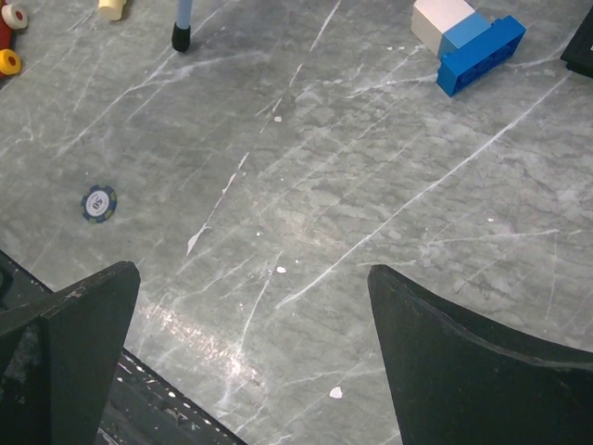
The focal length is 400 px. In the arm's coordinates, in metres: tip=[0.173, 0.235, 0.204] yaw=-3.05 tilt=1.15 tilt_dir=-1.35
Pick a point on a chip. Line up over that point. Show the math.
Chip: pixel (98, 201)
Going straight down, the gripper lands at: (325, 304)
Gap right in the picture ≈ -0.225 m
Gap up in the picture ≈ 0.105 m
Picture right, in the arm's axes = (cos(yaw), sin(yaw)) = (cos(-3.05), sin(-3.05)) = (-0.996, -0.091)
Picture up, in the arm's axes = (-sin(yaw), cos(yaw)) = (0.091, -0.996)
Move = gap right · picture right + gap up · picture up = -0.225 · (-0.996, -0.091) + 0.105 · (0.091, -0.996) = (0.234, -0.084) m
New position = tip + move = (0.173, 0.235) + (0.234, -0.084) = (0.407, 0.151) m
Length of the move = √(0.234² + (-0.084)²) = 0.249 m
Lined up already (within 0.02 m)? 0.249 ≥ 0.02, so no
